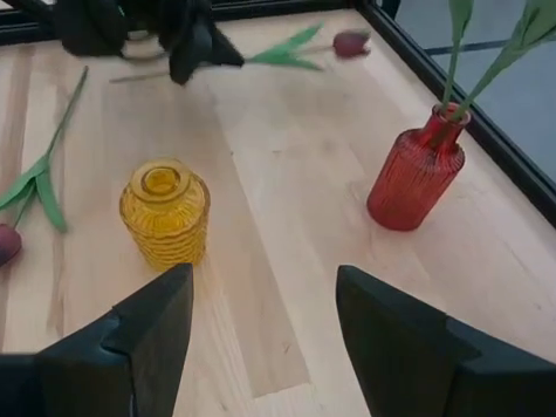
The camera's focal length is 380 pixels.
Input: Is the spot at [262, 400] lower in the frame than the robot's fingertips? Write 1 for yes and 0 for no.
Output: 1
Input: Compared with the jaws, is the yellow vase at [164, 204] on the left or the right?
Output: Left
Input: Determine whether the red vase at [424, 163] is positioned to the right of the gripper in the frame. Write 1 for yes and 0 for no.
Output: 1
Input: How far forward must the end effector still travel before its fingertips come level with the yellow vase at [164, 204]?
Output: 16.8 centimetres
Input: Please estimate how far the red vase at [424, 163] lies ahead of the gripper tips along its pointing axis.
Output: 21.6 centimetres
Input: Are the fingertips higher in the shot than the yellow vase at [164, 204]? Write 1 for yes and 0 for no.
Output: 0
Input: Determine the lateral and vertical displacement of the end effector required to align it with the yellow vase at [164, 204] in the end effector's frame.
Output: Left 6.1 centimetres and down 3.7 centimetres
